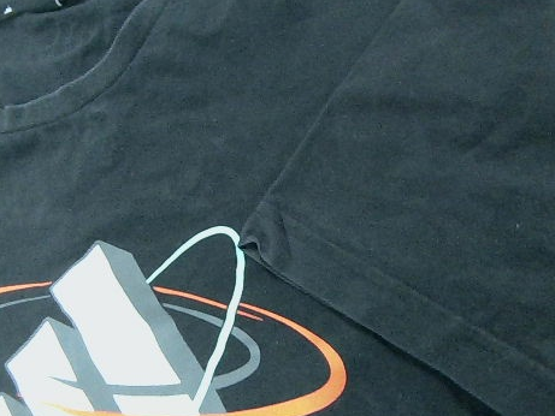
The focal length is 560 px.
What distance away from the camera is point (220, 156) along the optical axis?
0.914ft

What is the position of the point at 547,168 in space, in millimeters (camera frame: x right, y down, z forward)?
(107, -15, 227)

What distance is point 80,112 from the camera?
0.304 meters

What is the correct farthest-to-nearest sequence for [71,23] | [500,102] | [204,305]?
1. [71,23]
2. [204,305]
3. [500,102]

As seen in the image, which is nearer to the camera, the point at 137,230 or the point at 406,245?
the point at 406,245

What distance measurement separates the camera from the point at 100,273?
0.286 metres

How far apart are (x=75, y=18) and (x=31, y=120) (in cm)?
6.4

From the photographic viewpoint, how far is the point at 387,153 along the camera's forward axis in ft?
0.824

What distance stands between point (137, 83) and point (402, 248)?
16.4 centimetres

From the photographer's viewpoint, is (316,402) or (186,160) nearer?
(316,402)

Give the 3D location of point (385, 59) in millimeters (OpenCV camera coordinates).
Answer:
(49, -68, 260)

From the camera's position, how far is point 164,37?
11.68 inches

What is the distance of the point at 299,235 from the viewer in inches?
10.10

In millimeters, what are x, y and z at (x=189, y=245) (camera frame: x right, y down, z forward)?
(-44, 19, 275)

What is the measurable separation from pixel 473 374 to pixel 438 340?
18mm

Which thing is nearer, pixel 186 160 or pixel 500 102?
pixel 500 102

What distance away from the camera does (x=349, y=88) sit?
0.861 ft

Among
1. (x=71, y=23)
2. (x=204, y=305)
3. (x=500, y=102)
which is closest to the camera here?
(x=500, y=102)

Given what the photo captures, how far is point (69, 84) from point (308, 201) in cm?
15.2

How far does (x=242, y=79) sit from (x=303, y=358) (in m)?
0.140

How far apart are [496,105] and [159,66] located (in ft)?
0.547

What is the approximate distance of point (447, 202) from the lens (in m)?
0.237

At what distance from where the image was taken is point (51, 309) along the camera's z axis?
11.45 inches
